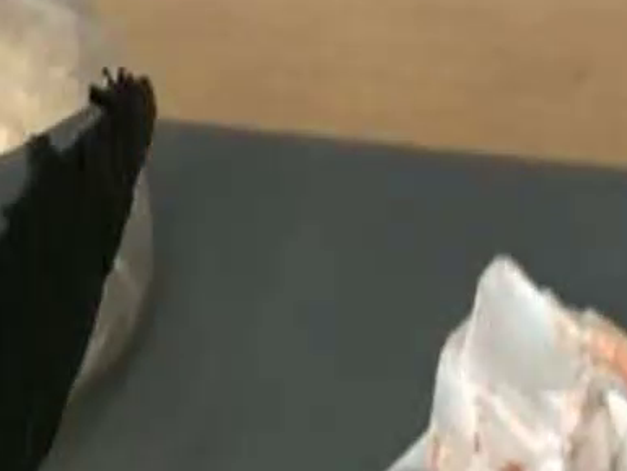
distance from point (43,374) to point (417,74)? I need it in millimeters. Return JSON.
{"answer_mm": 217}
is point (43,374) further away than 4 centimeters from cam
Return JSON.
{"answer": true}
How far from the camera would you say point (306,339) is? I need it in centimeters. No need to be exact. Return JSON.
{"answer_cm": 22}
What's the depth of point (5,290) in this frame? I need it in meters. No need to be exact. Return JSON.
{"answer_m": 0.09}
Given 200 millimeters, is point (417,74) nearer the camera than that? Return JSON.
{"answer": false}
